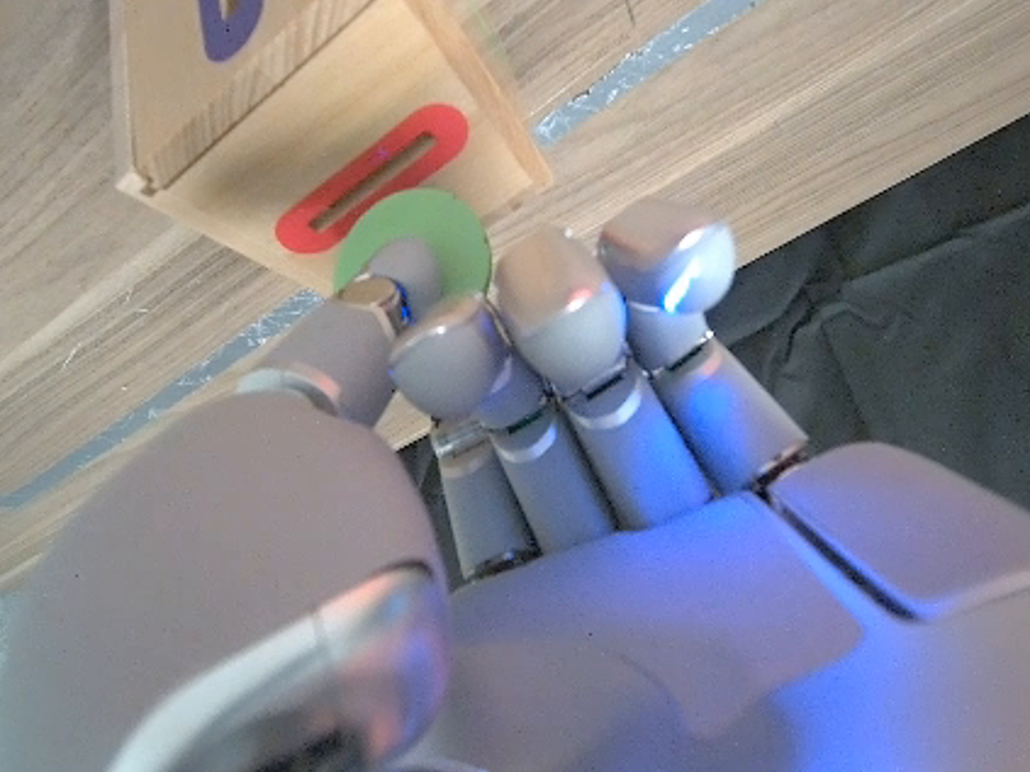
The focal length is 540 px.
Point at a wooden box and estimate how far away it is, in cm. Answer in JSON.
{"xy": [327, 93], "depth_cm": 12.7}
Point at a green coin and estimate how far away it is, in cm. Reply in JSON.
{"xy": [454, 222], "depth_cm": 12.7}
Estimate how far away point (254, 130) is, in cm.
12.9
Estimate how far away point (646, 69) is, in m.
0.264
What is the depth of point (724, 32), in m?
0.260
